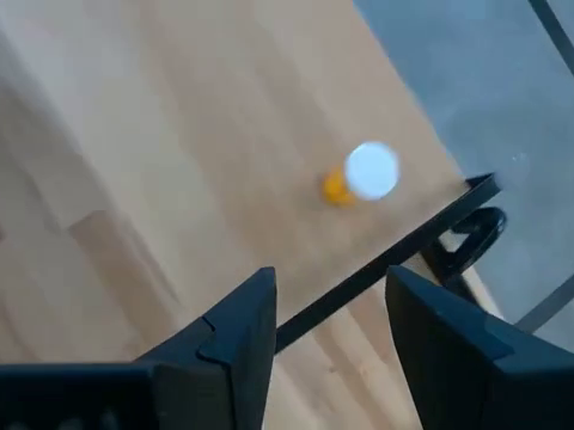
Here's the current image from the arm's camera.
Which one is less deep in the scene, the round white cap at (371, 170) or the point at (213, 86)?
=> the round white cap at (371, 170)
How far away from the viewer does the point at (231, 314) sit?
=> 0.076 m
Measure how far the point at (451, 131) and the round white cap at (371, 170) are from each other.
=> 1.192 m
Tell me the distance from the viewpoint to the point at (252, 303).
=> 0.080 m
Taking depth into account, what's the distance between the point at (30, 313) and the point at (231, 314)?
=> 0.349 m
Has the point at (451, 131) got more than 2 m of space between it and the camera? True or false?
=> false
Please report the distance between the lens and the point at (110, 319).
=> 0.354 m
